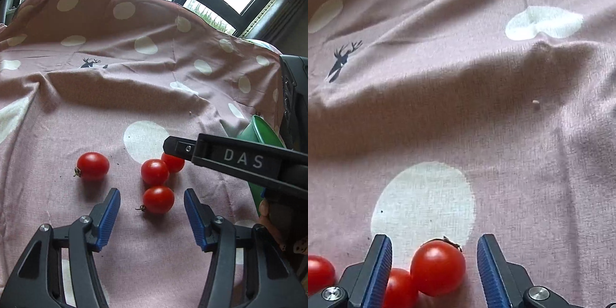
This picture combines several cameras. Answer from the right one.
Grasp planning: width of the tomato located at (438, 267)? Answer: 2.8 centimeters
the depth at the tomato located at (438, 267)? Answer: 12.7 centimeters
